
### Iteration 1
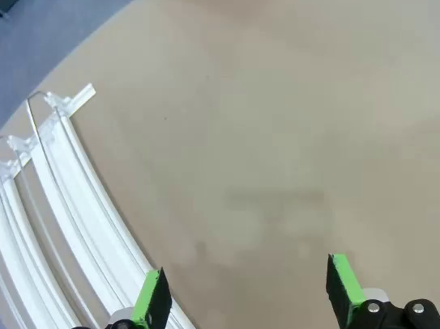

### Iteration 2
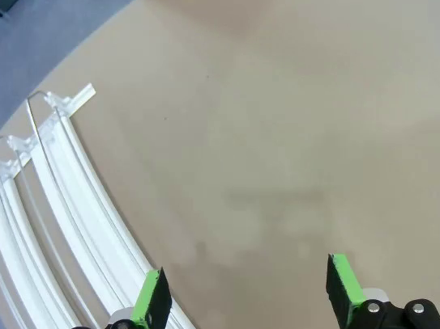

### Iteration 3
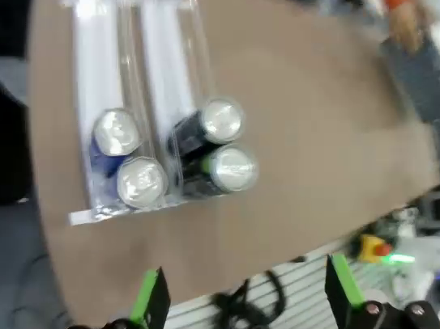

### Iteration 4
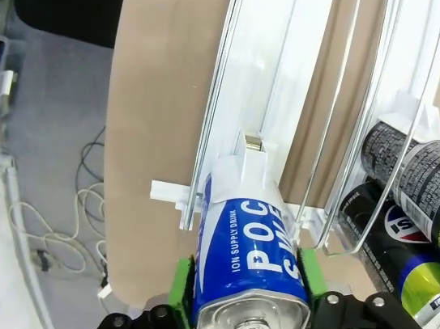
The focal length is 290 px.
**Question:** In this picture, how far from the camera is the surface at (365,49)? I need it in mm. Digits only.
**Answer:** 197

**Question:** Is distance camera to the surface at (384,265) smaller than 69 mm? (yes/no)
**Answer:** No.

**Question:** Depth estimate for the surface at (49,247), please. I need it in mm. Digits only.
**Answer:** 1406

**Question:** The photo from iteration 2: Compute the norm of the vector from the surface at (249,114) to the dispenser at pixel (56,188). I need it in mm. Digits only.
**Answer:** 213

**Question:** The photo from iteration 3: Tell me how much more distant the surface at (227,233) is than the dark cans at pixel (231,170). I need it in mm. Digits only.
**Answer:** 151

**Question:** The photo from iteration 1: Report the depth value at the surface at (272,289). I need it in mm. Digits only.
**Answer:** 230

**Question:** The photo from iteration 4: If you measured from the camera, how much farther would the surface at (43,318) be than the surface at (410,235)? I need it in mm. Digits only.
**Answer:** 1428

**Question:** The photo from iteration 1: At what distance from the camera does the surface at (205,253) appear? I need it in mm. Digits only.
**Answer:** 247

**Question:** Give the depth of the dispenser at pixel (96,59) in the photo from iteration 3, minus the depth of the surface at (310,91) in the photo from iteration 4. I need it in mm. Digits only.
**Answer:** 208

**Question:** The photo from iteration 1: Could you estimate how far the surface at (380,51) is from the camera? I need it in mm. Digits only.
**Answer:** 245

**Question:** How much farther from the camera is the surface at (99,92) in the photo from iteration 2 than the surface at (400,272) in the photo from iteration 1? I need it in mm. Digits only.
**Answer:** 88

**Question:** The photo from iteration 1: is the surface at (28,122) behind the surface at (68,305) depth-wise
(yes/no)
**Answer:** Yes.

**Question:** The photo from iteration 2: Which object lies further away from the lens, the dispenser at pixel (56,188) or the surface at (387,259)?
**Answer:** dispenser at pixel (56,188)

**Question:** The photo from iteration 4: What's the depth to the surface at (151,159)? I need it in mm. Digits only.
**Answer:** 236

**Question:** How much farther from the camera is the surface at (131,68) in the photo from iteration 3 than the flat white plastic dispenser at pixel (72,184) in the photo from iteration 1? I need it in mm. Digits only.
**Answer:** 171

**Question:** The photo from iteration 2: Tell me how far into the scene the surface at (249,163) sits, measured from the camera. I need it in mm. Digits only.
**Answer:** 252

